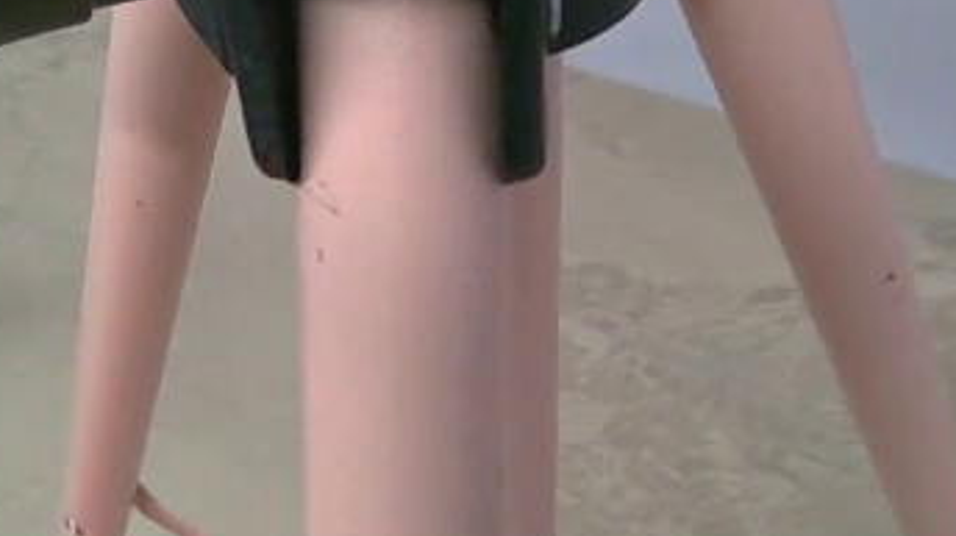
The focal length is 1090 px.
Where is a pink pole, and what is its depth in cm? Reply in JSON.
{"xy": [398, 198], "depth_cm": 6.6}
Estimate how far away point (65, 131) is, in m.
0.619
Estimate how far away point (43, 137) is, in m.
0.615
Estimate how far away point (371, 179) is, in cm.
6.6
